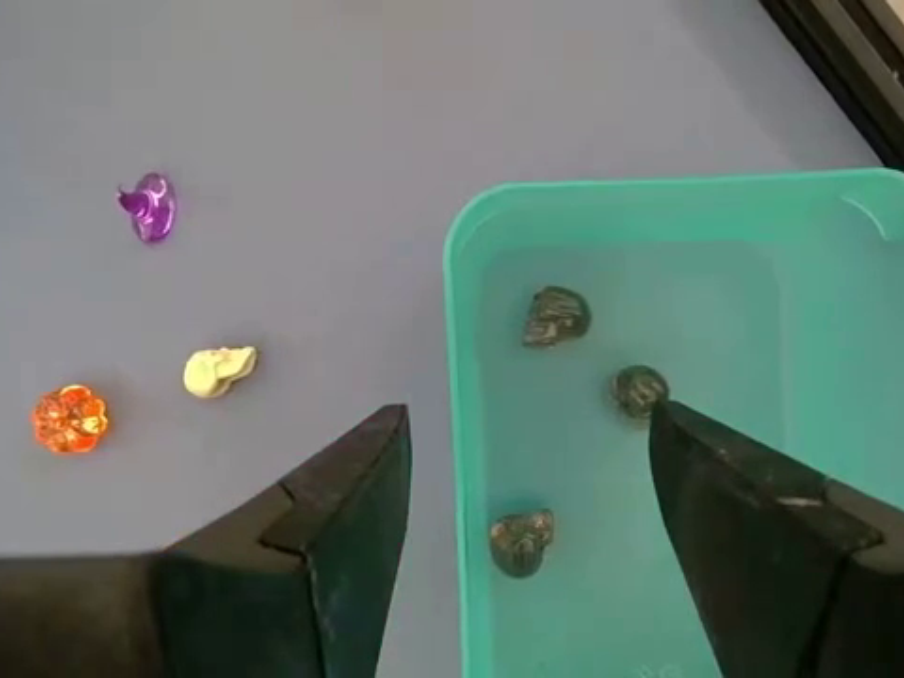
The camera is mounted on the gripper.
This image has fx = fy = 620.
Input: Splitting the photo into two halves along a vertical line through the gripper, is the orange pumpkin at <70, 419> found in the left or right part?
Output: Left.
Input: In an image editor, if I drag the orange pumpkin at <70, 419> horizontally until it overlaps the gripper, which direction, left or right, do I drag?
Output: Right.
Input: If only the left half of the picture were kept, would the part of the teal tray at <899, 322> be cropped out?
Output: Yes.
